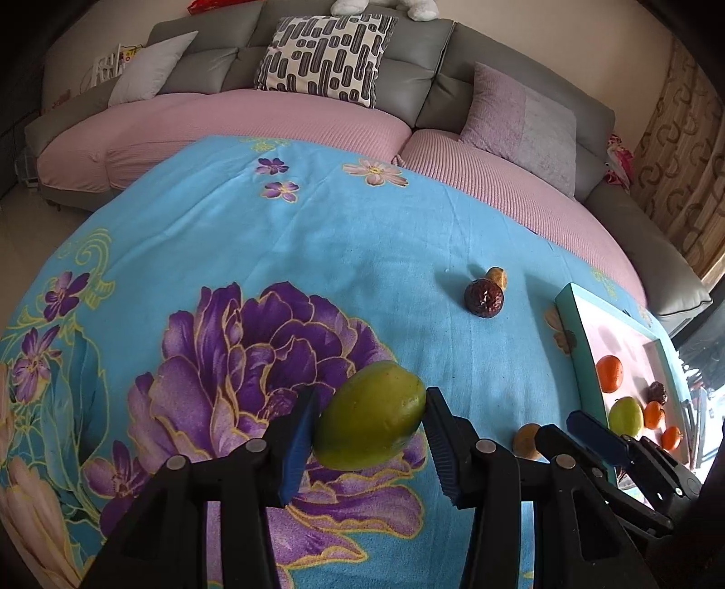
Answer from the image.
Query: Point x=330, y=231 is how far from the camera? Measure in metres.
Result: 0.238
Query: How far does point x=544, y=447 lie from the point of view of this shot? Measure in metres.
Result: 0.124
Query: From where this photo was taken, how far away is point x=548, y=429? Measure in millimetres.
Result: 125
